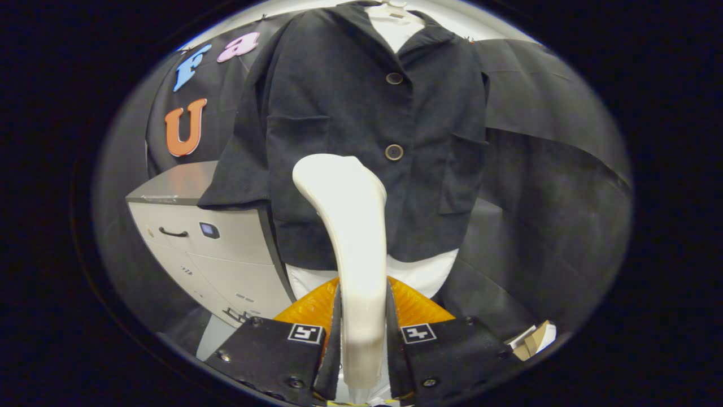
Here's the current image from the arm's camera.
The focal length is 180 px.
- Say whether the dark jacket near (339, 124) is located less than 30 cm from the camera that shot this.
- Yes.
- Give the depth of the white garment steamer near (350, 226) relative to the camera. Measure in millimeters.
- 119 mm.
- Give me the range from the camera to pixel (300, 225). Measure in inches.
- 9 in.
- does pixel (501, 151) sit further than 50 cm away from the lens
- Yes.
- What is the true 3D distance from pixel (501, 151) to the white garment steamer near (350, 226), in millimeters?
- 890 mm.
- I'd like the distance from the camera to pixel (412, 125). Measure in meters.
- 0.22 m.
